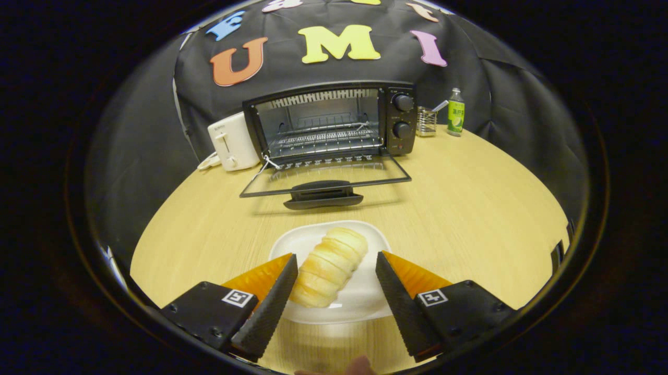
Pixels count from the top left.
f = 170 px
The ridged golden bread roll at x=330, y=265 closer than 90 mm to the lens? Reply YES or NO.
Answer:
NO.
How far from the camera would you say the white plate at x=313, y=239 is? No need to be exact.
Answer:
About 203 mm.
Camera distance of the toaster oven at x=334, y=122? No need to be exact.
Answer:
About 500 mm.
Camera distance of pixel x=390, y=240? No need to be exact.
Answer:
About 192 mm.
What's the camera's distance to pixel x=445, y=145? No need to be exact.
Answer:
About 412 mm.
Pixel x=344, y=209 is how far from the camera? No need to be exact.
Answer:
About 248 mm.
